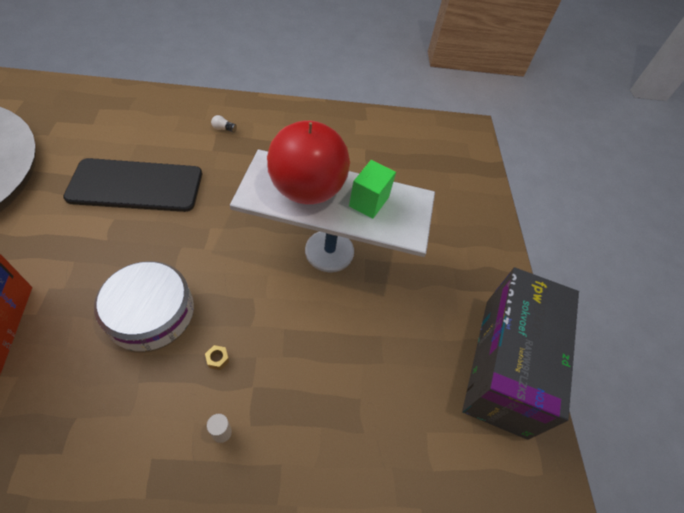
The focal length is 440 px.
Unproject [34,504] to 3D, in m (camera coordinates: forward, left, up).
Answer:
(0.343, 0.241, -0.195)

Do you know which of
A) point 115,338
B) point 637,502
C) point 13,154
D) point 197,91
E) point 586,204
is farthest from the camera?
point 586,204

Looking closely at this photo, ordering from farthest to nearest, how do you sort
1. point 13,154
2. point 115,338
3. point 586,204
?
point 586,204 → point 13,154 → point 115,338

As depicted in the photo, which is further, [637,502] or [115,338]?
[637,502]

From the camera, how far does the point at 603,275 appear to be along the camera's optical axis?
1.316m

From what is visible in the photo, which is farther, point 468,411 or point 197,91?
point 197,91

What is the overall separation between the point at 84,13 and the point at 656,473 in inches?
97.62

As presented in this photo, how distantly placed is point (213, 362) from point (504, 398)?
0.260 metres

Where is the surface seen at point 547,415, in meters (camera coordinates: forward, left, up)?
(0.355, -0.167, -0.129)

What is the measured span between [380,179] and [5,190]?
1.381 ft

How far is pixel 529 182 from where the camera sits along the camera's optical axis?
151.3 cm

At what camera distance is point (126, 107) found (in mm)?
610

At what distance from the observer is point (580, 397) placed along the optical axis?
1093mm

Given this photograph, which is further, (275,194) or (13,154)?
(13,154)

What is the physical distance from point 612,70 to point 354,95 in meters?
1.235

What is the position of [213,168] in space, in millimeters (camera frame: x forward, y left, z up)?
(562, 165, 112)

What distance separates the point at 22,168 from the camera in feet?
1.670

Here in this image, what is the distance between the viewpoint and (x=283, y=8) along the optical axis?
1.995 m

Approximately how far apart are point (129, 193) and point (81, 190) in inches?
2.13

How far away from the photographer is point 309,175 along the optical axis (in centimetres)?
36.9

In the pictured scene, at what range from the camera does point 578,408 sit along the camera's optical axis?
1076 mm

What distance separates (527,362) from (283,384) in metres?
0.220

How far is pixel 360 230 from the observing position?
0.408m
